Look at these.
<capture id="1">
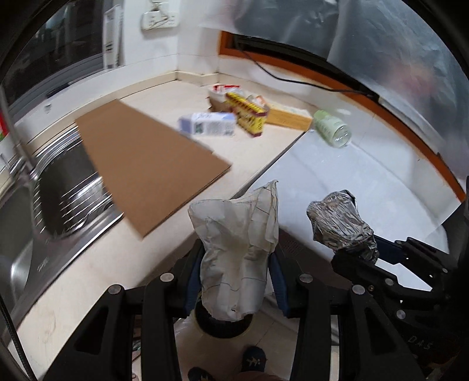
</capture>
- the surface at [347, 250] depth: 104 millimeters
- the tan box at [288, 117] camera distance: 370 millimeters
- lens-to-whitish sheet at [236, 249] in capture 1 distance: 100 millimeters
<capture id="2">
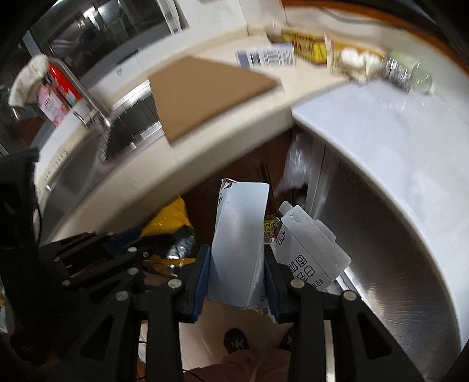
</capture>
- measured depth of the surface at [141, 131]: 459 millimeters
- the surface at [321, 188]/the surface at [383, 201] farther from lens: the surface at [321, 188]
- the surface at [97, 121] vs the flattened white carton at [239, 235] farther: the surface at [97, 121]
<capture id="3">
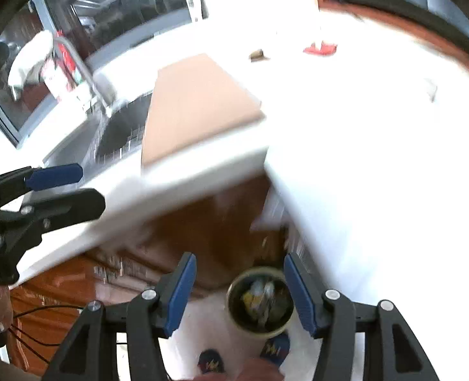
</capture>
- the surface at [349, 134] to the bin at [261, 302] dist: 680 millimeters
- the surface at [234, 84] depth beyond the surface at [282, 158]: 93 millimeters
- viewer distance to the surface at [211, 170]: 208 millimeters
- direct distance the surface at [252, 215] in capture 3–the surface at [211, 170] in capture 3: 158 millimeters
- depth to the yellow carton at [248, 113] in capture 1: 323 millimeters
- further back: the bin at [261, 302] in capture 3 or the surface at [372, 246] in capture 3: the bin at [261, 302] in capture 3
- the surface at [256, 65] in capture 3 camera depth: 342 millimeters
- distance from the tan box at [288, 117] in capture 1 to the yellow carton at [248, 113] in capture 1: 111 millimeters
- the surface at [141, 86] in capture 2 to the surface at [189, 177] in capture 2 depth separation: 245 millimeters
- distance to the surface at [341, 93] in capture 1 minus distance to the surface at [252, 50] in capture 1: -78 millimeters
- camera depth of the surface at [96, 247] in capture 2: 121 millimeters
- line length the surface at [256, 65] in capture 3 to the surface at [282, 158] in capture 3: 273 millimeters
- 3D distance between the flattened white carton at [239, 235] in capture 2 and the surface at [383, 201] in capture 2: 123 millimeters
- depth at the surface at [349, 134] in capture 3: 186 millimeters
